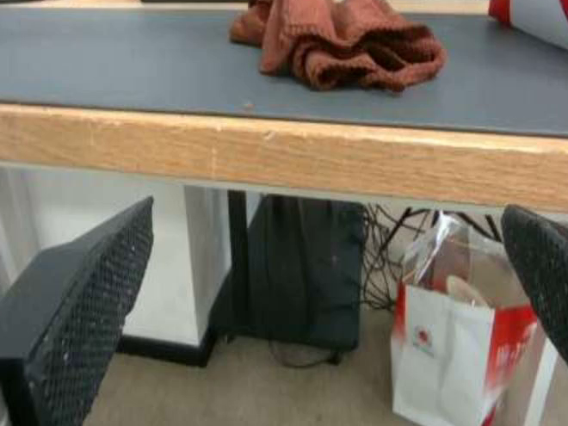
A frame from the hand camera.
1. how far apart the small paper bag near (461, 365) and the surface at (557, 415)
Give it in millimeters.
Roughly 315 millimeters in a straight line.
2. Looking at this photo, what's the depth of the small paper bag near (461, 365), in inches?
About 36.3 inches from the camera.
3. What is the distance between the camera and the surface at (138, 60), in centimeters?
That's 30.6 centimeters.
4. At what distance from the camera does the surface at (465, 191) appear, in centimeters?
The depth is 18.5 centimeters.
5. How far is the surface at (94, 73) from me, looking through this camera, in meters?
Roughly 0.279 meters.
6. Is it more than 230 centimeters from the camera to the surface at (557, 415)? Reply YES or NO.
NO.
